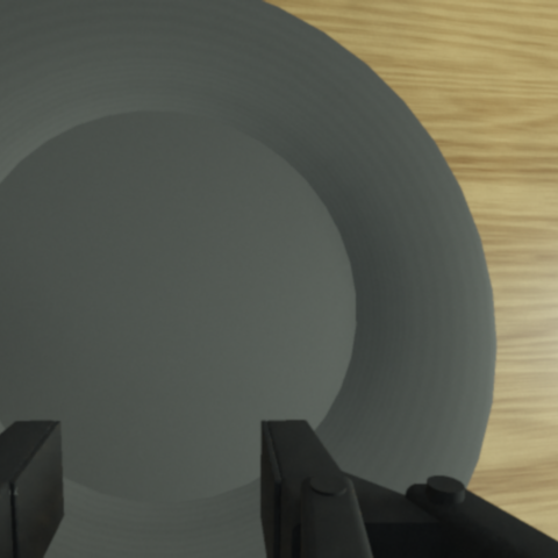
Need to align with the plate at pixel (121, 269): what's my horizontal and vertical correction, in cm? 2.0cm to the left and 2.9cm up
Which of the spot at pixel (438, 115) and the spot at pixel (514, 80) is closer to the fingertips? the spot at pixel (438, 115)
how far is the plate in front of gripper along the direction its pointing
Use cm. 7.7cm
